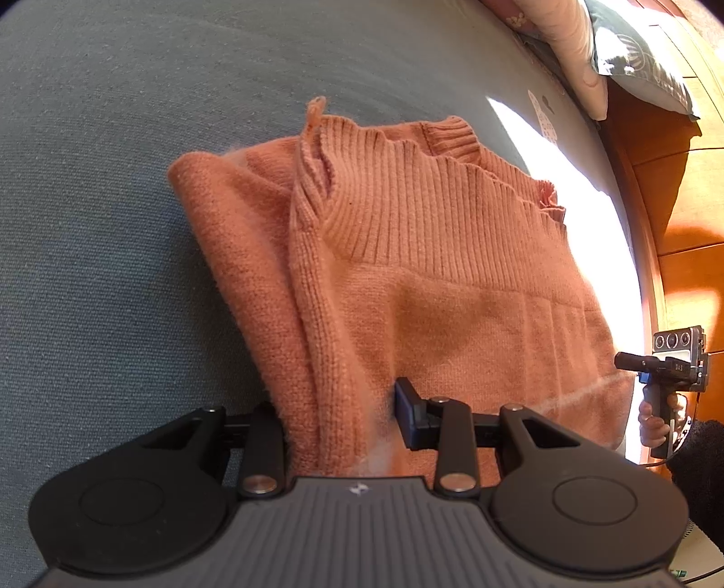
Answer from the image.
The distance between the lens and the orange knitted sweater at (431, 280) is 161 millimeters.
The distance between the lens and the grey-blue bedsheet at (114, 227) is 104 millimeters.
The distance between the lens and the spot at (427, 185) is 183 millimeters.
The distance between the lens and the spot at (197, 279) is 123 millimeters.
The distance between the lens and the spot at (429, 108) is 221 millimeters.
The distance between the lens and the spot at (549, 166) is 343 millimeters.
